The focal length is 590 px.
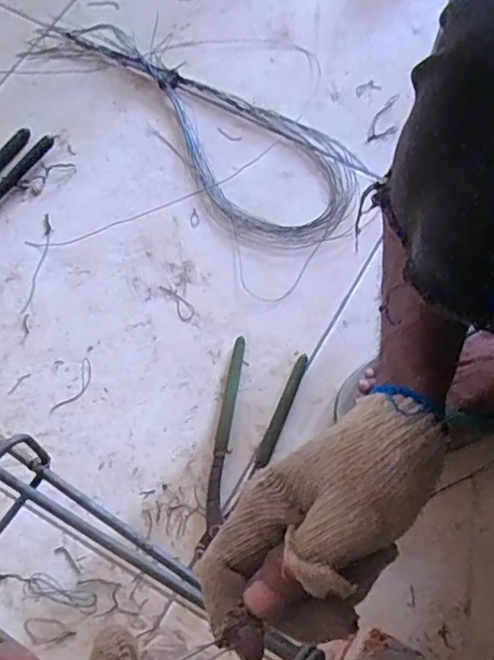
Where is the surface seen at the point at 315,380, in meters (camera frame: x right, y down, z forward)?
(0.069, 0.052, 0.605)

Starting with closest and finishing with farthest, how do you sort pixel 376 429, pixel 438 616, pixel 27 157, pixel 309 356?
pixel 376 429 < pixel 438 616 < pixel 309 356 < pixel 27 157

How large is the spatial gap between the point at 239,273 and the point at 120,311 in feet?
0.439

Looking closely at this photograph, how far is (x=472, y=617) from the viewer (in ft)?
1.666

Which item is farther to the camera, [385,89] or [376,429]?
[385,89]

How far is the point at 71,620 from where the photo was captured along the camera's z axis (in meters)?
0.503

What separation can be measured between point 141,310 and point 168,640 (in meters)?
0.327

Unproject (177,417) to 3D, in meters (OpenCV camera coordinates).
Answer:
(-0.069, 0.088, 0.584)

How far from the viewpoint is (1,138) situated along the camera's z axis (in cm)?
71.5

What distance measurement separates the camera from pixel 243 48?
0.783 m

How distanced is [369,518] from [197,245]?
45.4 cm

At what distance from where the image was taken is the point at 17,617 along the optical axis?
502 millimetres

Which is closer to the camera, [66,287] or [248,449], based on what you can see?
[248,449]

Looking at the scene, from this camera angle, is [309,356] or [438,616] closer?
[438,616]

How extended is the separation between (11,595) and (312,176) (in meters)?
0.538

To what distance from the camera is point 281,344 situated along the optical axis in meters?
0.621

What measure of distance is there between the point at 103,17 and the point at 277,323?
0.479 metres

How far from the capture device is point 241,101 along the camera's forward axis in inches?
29.39

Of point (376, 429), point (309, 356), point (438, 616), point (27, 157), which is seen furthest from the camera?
point (27, 157)

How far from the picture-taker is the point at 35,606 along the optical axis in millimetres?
505

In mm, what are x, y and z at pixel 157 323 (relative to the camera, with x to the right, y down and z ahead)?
(-94, -5, 626)

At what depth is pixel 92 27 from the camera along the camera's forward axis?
79.6cm

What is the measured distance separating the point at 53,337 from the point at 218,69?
0.394 m
